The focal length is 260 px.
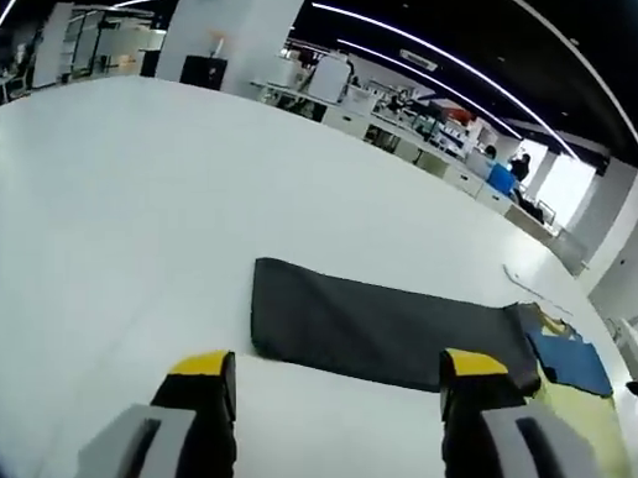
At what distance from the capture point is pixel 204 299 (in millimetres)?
170

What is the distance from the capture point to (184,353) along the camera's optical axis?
0.431 ft

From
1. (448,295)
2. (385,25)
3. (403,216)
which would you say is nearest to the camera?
(448,295)

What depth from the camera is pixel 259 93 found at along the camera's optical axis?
2.386 metres

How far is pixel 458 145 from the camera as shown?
196.80 inches

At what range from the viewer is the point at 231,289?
18.7cm

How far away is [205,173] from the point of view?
31.7 centimetres

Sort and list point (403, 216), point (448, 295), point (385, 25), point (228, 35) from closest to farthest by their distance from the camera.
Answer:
point (448, 295), point (403, 216), point (228, 35), point (385, 25)

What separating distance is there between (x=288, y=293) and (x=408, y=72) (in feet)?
21.993

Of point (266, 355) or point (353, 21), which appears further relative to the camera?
point (353, 21)

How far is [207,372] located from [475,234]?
607 mm

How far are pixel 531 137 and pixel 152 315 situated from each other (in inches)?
297.00

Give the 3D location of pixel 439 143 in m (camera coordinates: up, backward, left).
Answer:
(2.150, -5.111, -2.662)

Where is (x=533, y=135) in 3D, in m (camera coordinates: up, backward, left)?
(2.685, -4.508, -5.343)

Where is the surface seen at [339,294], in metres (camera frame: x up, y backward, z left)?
(-0.048, -0.220, -0.017)

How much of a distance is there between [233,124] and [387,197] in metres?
0.390

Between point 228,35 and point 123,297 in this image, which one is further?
point 228,35

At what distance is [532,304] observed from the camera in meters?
0.327

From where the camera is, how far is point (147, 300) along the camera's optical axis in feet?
0.486

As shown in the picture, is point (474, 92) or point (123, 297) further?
point (474, 92)

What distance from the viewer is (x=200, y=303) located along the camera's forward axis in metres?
0.166

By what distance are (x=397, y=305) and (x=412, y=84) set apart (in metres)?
6.641

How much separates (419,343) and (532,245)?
96.6 cm
